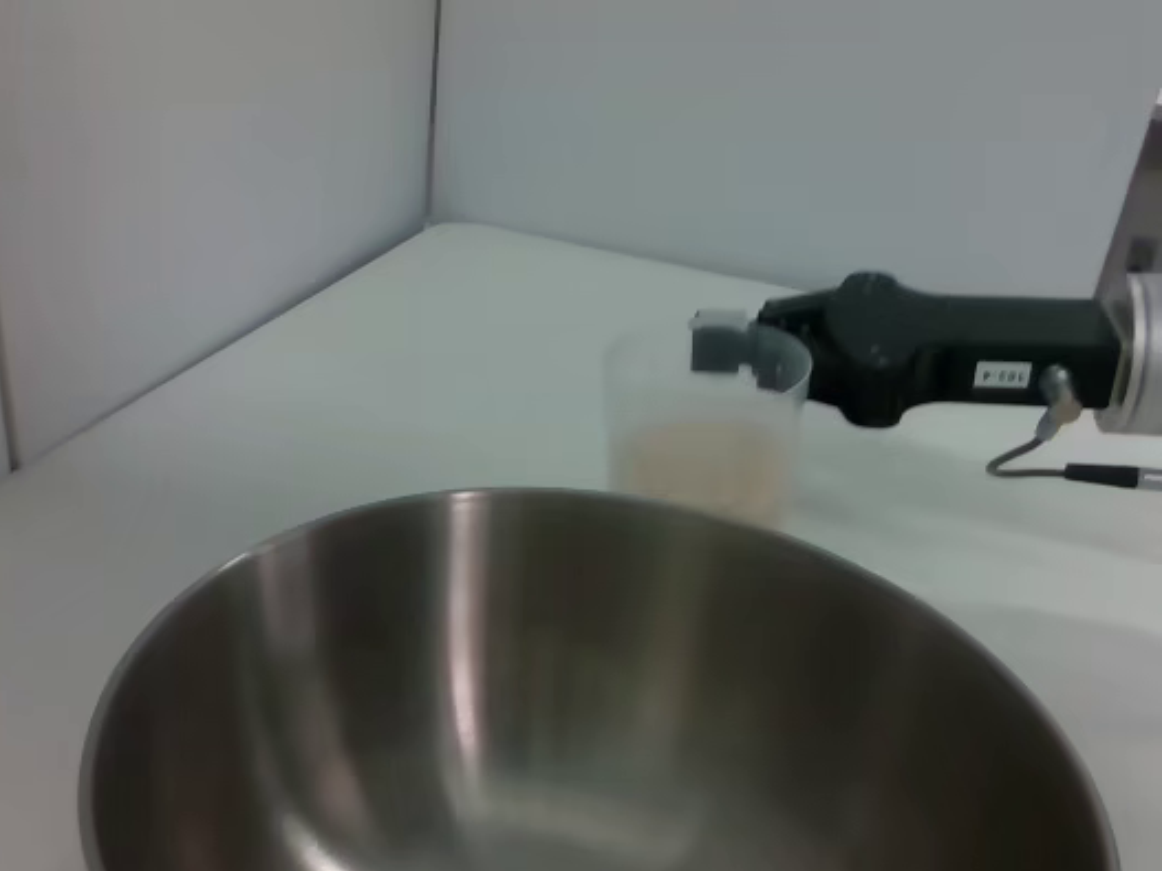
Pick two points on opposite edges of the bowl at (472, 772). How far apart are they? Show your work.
Actual size ~ 21.8 cm
Opposite edges: (82, 775), (1085, 775)
Apparent size = 1085 - 82 = 1003 px
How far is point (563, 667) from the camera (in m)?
0.41
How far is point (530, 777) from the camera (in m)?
0.41
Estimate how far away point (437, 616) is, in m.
0.40
